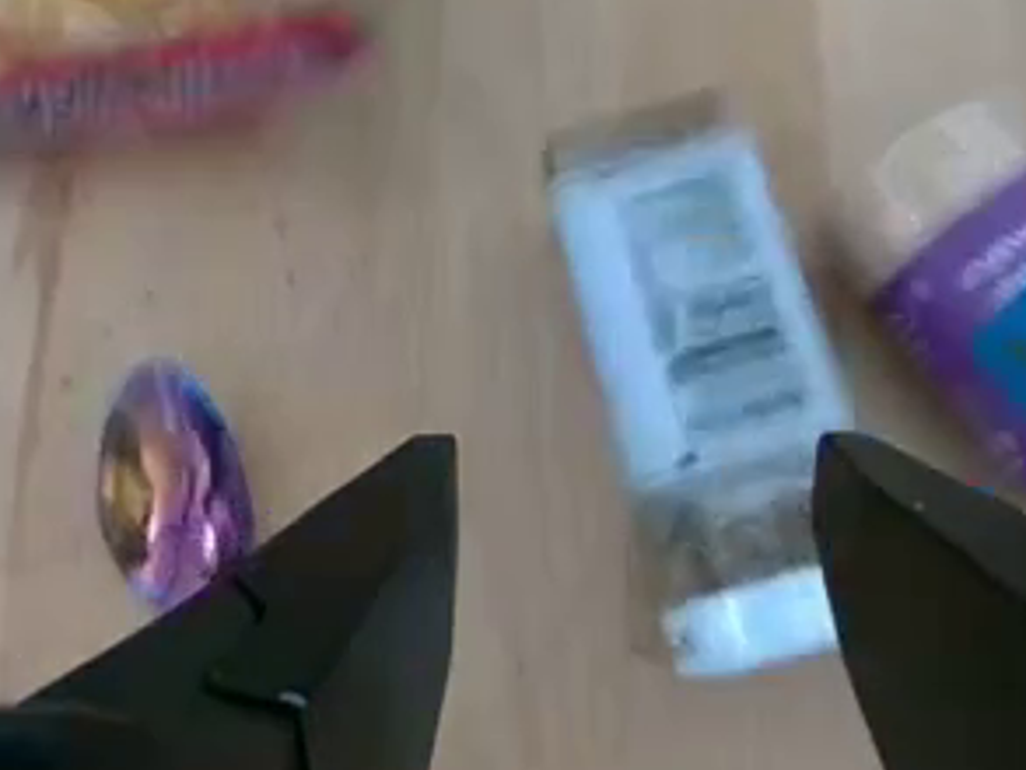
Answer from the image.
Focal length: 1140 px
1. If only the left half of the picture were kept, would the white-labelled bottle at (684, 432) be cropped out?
Yes.
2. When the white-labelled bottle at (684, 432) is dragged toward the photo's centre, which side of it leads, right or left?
Left.
